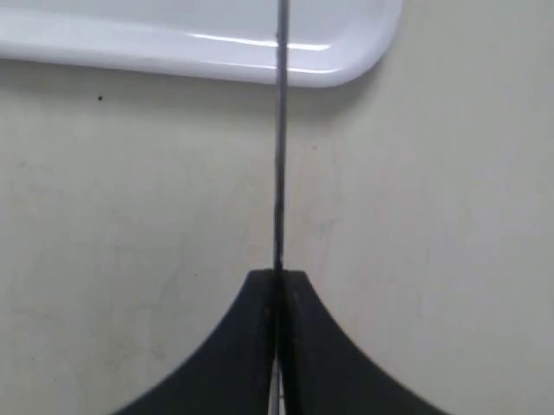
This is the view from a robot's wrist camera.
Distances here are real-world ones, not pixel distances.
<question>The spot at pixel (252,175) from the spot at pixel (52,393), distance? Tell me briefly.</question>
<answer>Best guess: 14 centimeters.</answer>
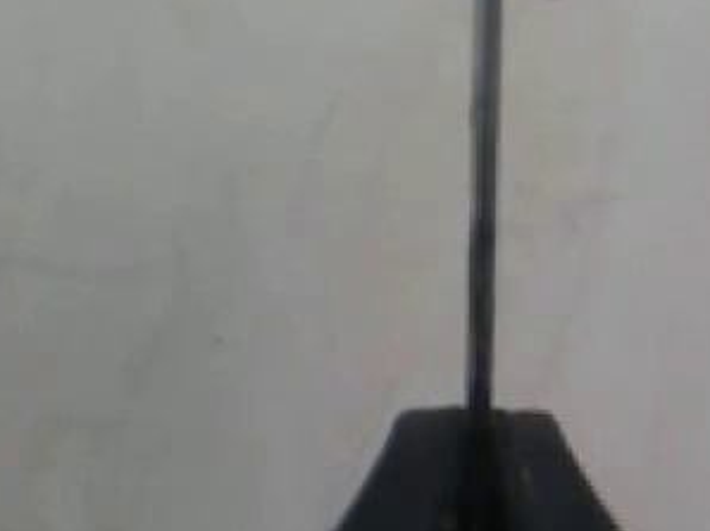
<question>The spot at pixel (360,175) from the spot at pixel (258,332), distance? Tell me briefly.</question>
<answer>Best guess: 3 centimeters.</answer>
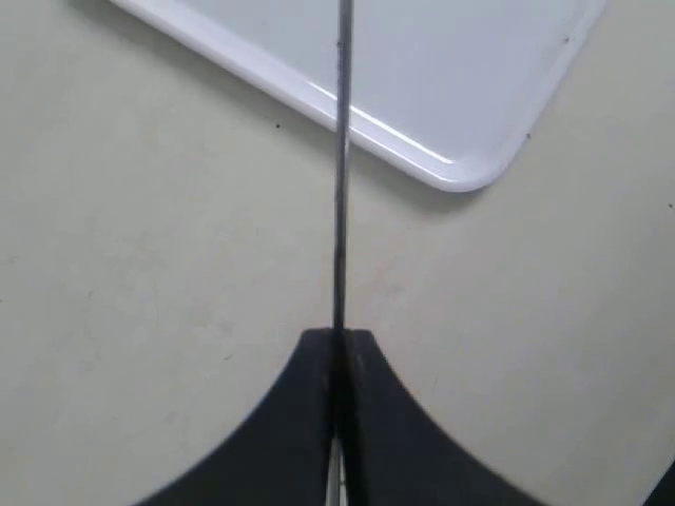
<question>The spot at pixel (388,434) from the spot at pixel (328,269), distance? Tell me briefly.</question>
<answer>Best guess: 22 centimeters.</answer>
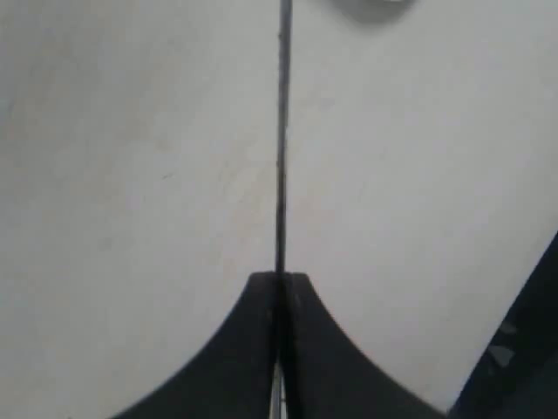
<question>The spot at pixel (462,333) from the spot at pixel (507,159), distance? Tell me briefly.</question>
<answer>Best guess: 12 centimeters.</answer>
